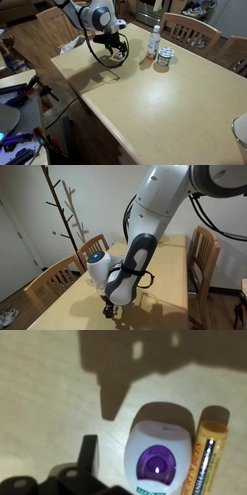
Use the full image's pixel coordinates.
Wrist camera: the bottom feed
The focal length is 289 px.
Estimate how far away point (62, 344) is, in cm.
16.3
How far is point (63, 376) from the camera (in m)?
0.17
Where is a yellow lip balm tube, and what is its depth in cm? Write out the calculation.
Location: (206, 460)
Edge pixels: (191, 461), (217, 467)
Span in the image = √((217 − 191)² + (467 − 461)²) = 27 px
True span ≈ 1.5 cm
Depth = focal length × true span ÷ span in the image = 289 × 1.5 ÷ 27 = 16.1 cm
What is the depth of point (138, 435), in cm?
15.9
